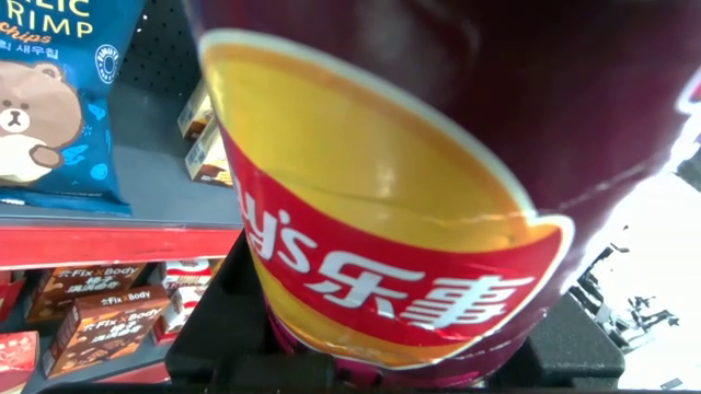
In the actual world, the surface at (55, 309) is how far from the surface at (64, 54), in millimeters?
452 millimeters
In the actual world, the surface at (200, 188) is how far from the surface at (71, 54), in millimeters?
209 millimeters
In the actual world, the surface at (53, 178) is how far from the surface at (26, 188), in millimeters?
20 millimeters
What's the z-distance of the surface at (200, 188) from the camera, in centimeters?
46.4 centimeters
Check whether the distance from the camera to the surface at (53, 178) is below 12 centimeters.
no
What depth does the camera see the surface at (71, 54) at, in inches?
11.2 inches
